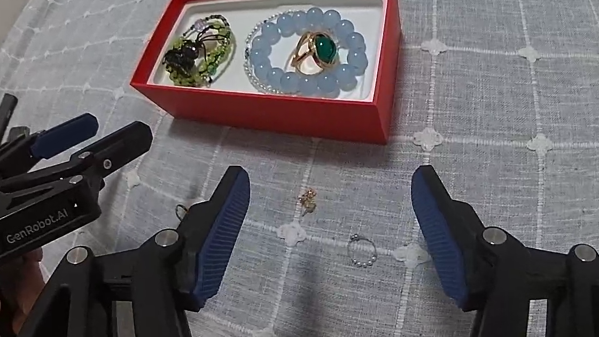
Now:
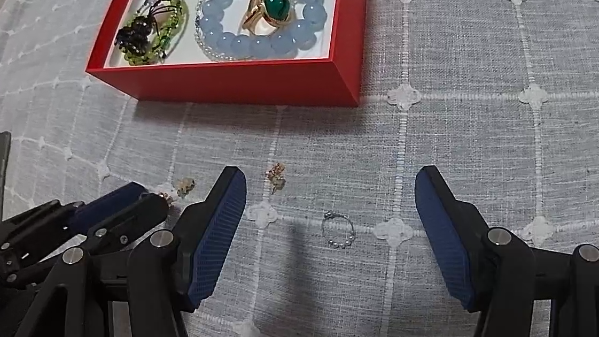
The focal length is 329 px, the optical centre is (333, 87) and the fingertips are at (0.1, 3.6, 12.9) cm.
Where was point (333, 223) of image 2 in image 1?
[358, 245]
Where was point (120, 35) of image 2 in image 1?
[169, 56]
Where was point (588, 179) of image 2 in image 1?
[583, 218]
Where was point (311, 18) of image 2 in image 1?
[354, 64]
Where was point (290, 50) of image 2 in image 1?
[333, 90]
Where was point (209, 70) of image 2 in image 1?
[255, 100]
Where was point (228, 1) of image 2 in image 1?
[276, 38]
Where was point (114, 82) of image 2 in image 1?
[155, 98]
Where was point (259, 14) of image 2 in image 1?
[309, 55]
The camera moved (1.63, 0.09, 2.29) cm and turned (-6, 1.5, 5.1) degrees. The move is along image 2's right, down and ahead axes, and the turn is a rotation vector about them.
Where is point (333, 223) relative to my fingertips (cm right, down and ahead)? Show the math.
Same point in image 1: (358, 245)
Lens distortion: too large to triangulate
Estimated depth ≈ 15.5 cm
Right of the camera ≈ 0.0 cm
Down from the camera ≈ 6.8 cm
From the fingertips = (right, down, depth) − fingertips = (0.0, 6.8, 15.5) − (0.1, 3.6, 12.9) = (-0.1, 3.2, 2.6) cm
Between the fingers? no
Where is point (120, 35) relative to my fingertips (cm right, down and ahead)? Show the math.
Same point in image 1: (169, 56)
Lens distortion: too large to triangulate
Estimated depth ≈ 18.3 cm
Right of the camera ≈ -14.1 cm
Down from the camera ≈ -3.4 cm
From the fingertips = (right, down, depth) − fingertips = (-14.1, -3.4, 18.3) − (0.1, 3.6, 12.9) = (-14.2, -7.0, 5.4) cm
Between the fingers? no
